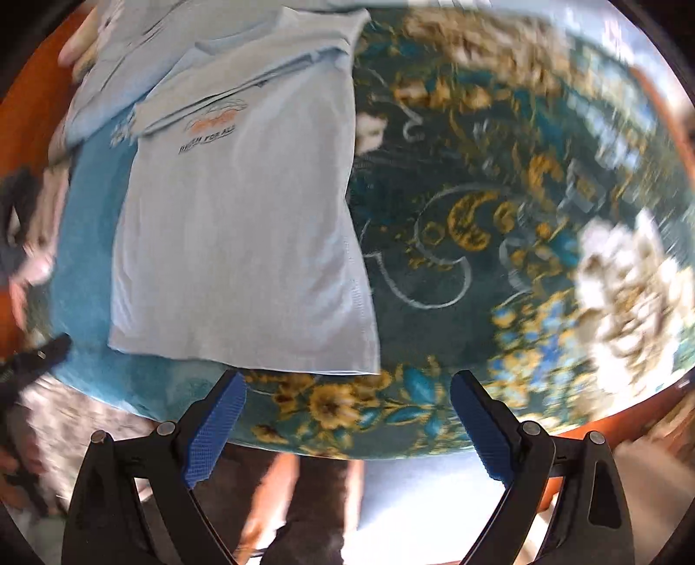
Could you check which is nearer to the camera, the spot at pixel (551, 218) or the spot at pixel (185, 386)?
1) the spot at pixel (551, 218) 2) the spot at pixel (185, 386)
1)
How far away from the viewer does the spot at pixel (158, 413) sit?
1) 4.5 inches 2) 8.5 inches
2)
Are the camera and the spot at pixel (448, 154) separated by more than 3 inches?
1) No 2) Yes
2)
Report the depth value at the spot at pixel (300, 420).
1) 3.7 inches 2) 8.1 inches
2)
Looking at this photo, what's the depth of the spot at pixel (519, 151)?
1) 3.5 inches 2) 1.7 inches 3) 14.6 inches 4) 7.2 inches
4)
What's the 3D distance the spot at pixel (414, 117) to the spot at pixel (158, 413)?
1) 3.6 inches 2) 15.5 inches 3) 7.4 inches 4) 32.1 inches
2)
